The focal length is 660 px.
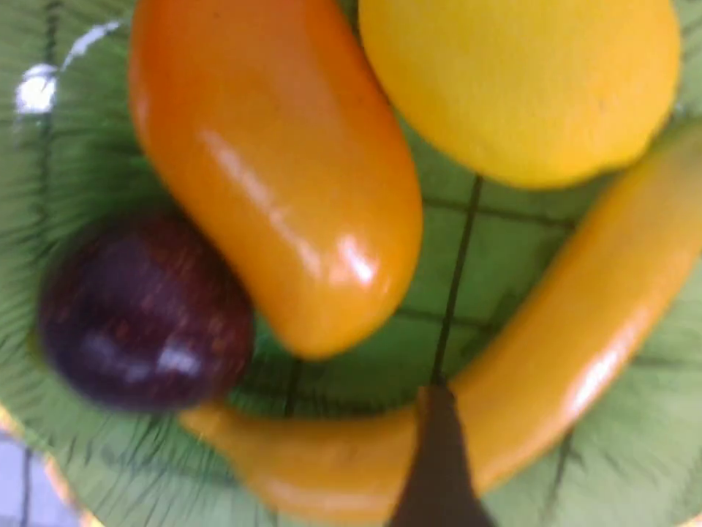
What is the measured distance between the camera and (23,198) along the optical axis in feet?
0.719

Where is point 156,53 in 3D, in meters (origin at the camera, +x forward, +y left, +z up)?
(0.167, 0.049, 0.053)

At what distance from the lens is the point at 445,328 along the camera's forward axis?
224mm

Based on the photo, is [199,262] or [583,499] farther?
[583,499]

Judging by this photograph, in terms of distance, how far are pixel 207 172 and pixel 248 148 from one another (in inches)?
0.51

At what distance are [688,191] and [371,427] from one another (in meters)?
0.111

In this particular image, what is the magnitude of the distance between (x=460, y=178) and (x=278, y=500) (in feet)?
0.385

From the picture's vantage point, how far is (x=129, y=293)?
0.176 meters

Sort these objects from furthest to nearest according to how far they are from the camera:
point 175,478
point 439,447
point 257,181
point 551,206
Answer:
point 175,478 → point 551,206 → point 257,181 → point 439,447

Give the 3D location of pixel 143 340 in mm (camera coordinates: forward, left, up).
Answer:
(176, 55, -21)

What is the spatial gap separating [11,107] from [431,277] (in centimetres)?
14.9

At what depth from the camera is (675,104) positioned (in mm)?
197

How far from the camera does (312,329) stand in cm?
18.2

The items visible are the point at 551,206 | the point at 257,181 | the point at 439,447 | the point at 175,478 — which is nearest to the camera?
the point at 439,447

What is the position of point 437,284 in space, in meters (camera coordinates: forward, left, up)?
(0.223, -0.029, -0.007)

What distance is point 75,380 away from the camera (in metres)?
0.182

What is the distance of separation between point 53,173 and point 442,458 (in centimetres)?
18.0

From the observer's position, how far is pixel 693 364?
216mm

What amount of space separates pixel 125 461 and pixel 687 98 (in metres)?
0.227

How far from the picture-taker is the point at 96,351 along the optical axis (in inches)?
6.93

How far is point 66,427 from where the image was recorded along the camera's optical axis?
25.0cm

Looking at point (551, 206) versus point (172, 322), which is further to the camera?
point (551, 206)
